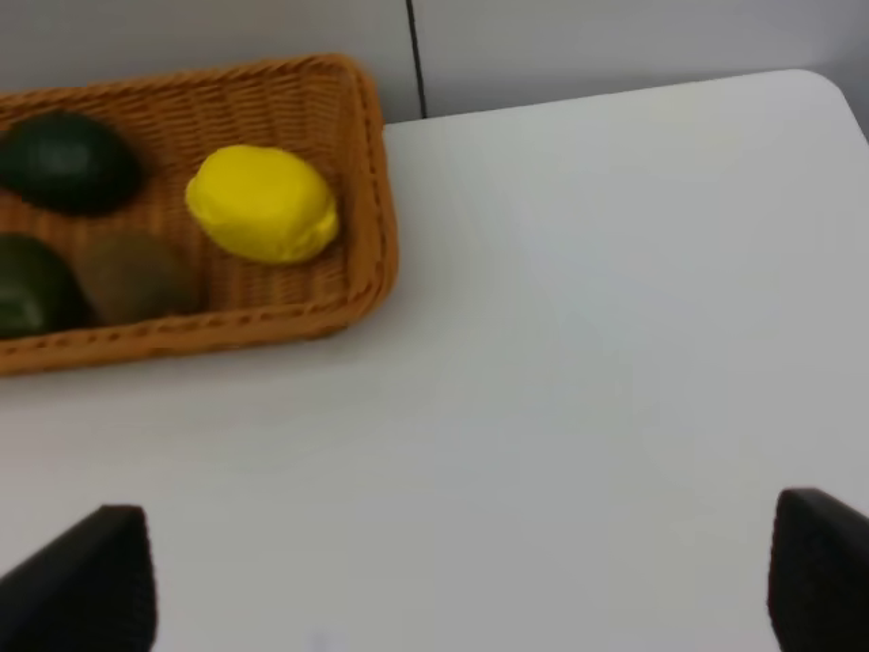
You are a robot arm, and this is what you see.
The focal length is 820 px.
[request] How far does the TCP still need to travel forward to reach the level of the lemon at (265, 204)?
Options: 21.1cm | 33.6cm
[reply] 33.6cm
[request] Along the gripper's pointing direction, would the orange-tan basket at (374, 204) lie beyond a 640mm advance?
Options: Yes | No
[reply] No
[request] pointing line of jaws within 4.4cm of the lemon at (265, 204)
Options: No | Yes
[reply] No
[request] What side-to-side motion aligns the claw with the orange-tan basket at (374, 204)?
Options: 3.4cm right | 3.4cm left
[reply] 3.4cm left
